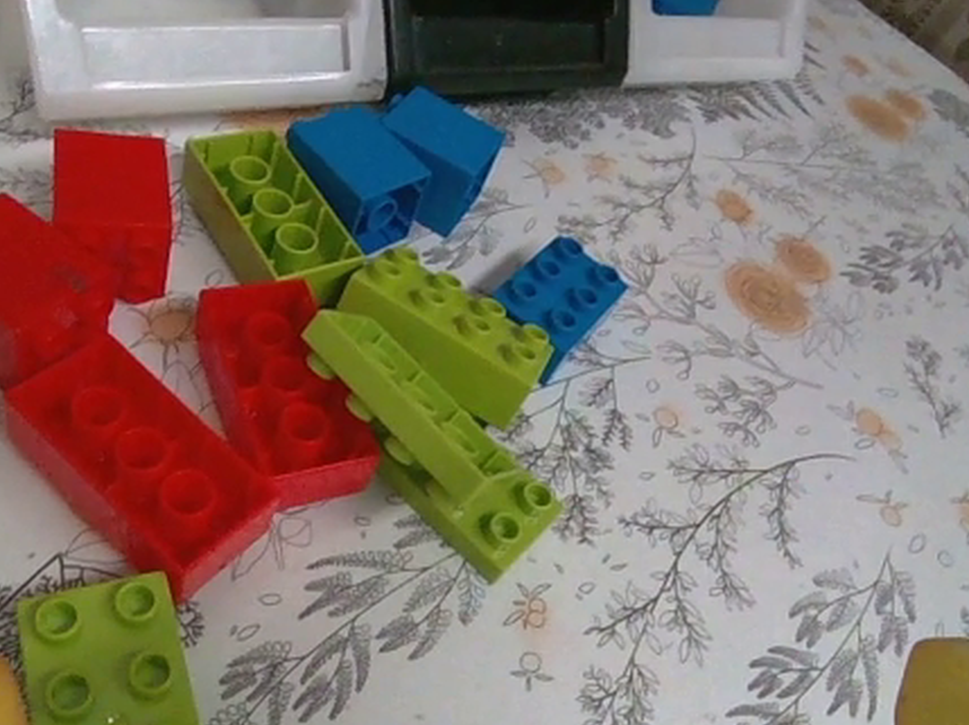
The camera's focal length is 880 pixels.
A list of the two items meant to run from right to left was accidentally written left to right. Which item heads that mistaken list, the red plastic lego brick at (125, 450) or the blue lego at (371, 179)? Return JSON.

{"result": "the red plastic lego brick"}

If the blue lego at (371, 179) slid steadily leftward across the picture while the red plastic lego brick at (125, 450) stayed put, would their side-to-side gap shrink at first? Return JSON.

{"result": "yes"}

